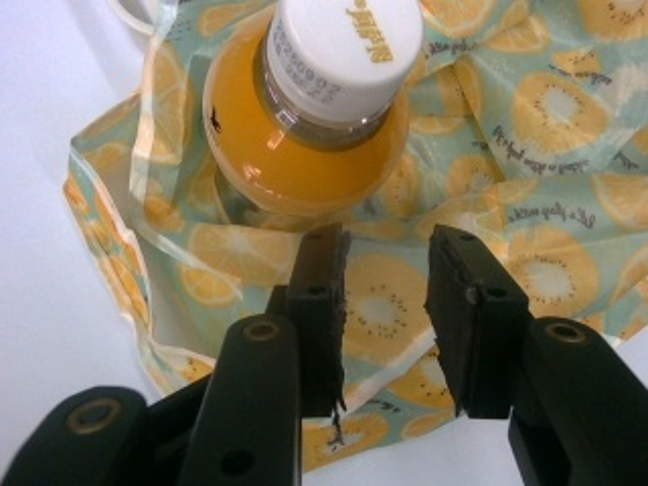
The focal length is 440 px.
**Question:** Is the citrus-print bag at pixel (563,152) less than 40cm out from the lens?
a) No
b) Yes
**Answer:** b

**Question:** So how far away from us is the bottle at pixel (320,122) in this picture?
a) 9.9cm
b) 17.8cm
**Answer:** a

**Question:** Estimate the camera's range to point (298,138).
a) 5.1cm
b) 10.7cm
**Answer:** b

